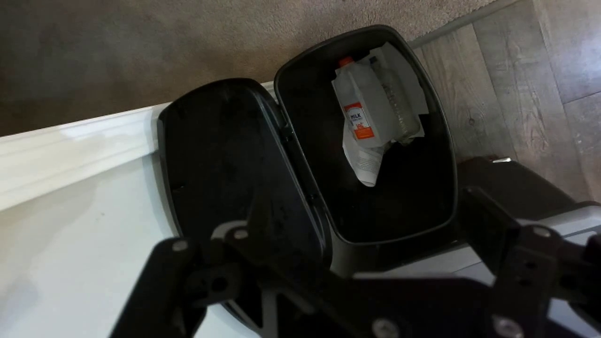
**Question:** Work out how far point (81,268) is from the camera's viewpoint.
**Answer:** Roughly 0.342m

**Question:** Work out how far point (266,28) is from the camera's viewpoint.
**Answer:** Roughly 1.189m

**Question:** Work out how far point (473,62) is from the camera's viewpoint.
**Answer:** Roughly 1.057m

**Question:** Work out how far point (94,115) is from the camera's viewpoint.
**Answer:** Roughly 1.487m

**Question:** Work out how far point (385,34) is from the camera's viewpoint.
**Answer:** Roughly 0.576m

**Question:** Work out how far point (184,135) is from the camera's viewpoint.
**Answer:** Roughly 0.488m

